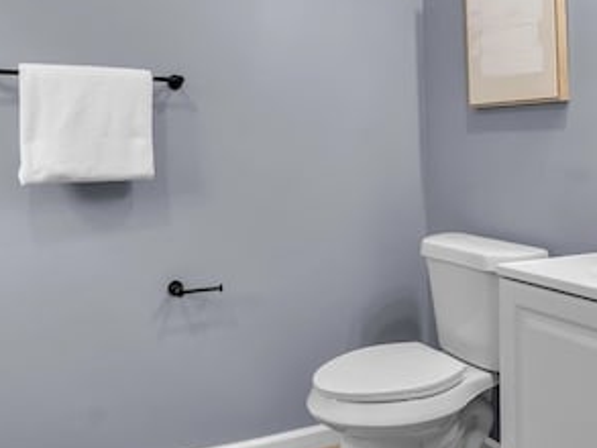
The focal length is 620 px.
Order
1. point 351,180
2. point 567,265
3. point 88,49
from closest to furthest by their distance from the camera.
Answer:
point 567,265 → point 88,49 → point 351,180

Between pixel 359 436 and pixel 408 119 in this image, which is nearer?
pixel 359 436

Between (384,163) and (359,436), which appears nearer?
(359,436)

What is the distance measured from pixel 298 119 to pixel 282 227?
0.40m

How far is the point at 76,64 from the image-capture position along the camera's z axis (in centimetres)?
187

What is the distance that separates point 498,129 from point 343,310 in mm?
870

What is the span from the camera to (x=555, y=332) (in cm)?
141

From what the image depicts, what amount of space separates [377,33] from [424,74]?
0.25 m

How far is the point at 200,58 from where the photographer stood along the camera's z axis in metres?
2.04

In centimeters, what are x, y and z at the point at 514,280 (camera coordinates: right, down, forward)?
(51, 13, 150)

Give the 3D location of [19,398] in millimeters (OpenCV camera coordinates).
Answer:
(-841, 515, 1911)

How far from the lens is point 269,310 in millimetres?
2247

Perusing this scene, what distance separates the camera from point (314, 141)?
2250 millimetres

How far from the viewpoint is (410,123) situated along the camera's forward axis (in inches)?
95.4

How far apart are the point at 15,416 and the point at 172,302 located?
562 mm

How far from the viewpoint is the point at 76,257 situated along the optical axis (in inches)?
76.2

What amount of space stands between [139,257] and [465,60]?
1.34m

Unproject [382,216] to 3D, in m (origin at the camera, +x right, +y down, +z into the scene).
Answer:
(0.32, -0.04, 2.41)

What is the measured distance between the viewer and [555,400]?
4.64ft

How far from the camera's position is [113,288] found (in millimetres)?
1997

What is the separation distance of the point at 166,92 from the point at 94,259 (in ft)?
1.92

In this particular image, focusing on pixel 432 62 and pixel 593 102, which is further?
pixel 432 62

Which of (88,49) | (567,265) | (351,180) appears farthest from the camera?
(351,180)
